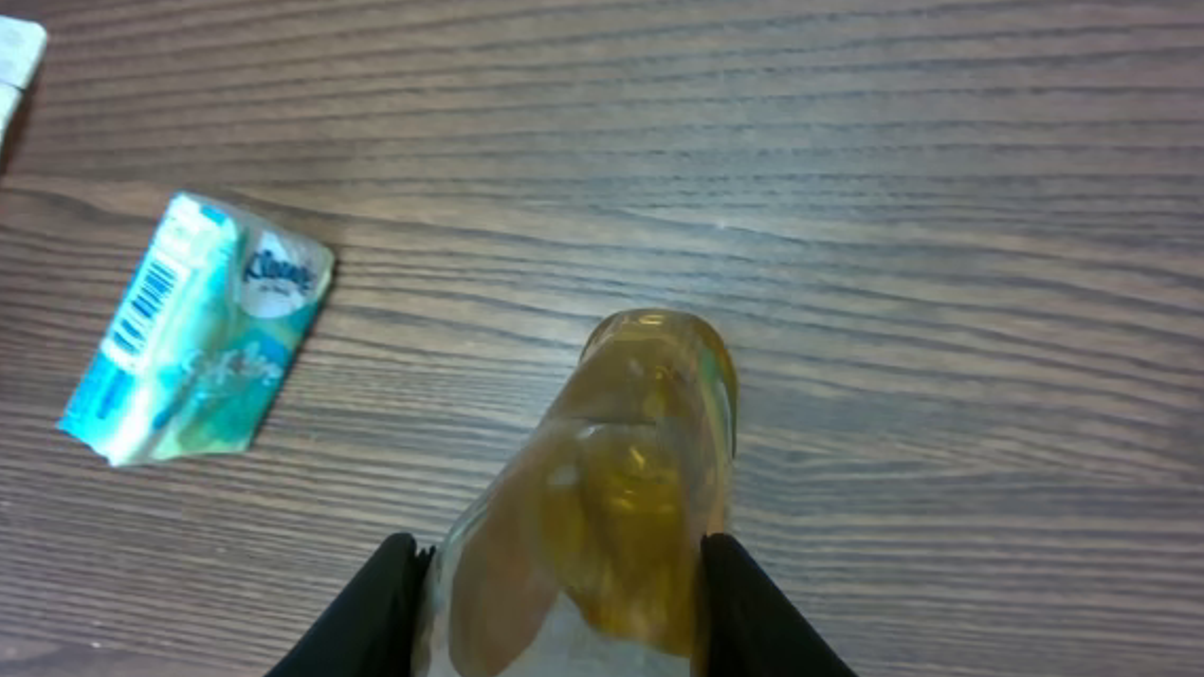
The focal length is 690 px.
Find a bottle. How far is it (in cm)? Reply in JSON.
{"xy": [561, 616], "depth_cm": 7.9}
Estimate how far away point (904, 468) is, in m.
0.207
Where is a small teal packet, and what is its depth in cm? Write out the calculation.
Position in the image: (214, 316)
Endpoints: (141, 461), (261, 221)
Size in the image = √((261 - 141)² + (461 - 221)²) = 268 px
True size ≈ 7.5 cm
Distance from the camera = focal length × true size / size in the image = 690 × 7.5 / 268 = 19.3 cm
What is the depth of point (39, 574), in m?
0.239
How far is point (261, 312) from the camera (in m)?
0.202
